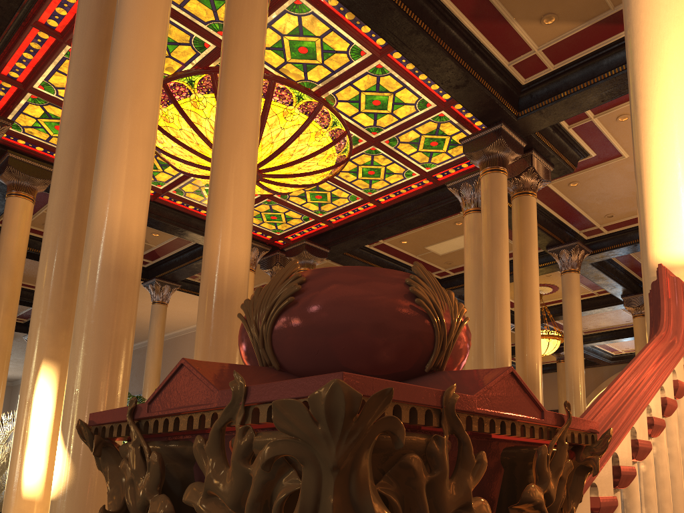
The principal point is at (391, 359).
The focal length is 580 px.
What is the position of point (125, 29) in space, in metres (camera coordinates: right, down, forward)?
(-1.80, -2.23, 3.92)

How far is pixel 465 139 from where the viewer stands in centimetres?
783

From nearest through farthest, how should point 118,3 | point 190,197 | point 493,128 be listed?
point 118,3, point 493,128, point 190,197

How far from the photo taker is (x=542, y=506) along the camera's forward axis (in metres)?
0.62

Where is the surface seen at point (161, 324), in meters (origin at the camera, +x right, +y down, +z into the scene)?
(-5.25, -0.83, 13.47)

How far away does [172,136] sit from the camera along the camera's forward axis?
25.3 ft

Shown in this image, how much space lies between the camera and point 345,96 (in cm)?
746

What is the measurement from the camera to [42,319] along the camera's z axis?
4070 millimetres

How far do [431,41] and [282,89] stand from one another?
2031mm

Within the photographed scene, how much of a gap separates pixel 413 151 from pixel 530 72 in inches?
85.9

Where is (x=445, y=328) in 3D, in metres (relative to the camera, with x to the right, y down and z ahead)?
(0.06, -0.04, 0.65)

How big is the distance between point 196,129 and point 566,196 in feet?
20.2

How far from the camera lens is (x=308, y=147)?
7.94m

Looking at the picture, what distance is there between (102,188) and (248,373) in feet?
12.1

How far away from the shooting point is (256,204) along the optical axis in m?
10.4

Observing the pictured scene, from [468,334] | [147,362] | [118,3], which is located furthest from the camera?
[147,362]

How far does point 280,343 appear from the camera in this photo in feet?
2.08

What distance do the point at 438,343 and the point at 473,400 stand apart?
4.8 inches

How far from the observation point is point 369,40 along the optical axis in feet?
21.3

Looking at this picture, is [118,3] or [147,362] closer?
[118,3]

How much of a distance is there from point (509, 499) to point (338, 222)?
10.8 m

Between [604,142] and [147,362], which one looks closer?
[604,142]
